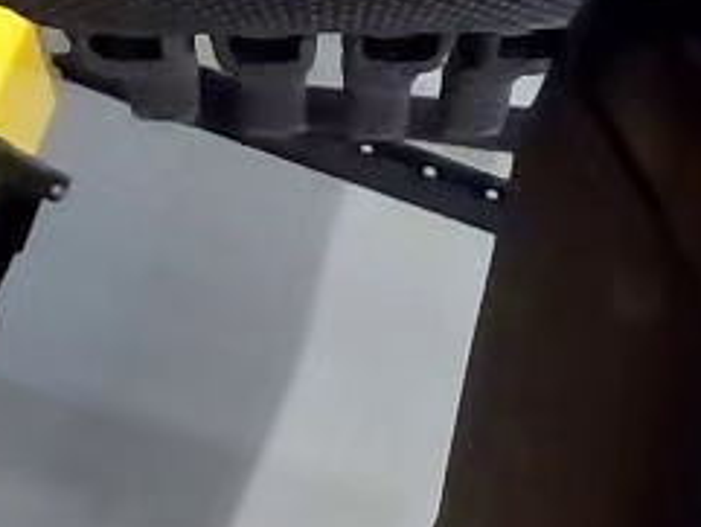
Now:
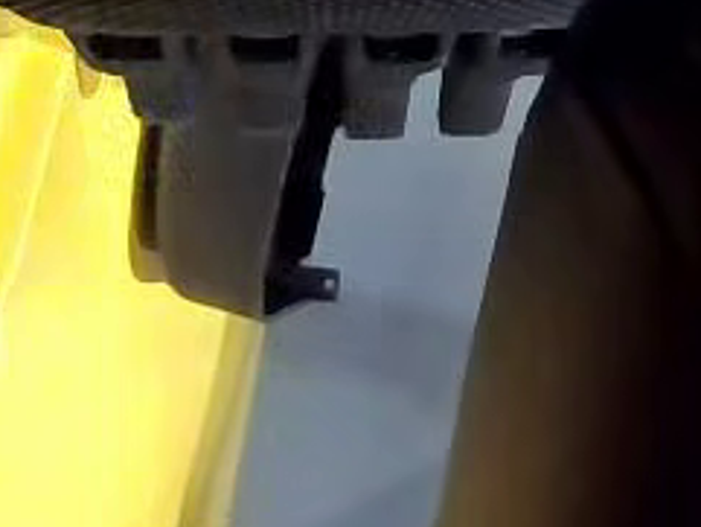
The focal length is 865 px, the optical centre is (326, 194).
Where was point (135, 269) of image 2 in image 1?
out of view
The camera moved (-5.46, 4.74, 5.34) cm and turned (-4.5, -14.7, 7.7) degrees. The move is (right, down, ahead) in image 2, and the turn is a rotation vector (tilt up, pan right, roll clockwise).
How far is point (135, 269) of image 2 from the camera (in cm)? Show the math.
Same point in image 1: out of view, so can't triangulate
Depth by eye ≈ 24.8 cm
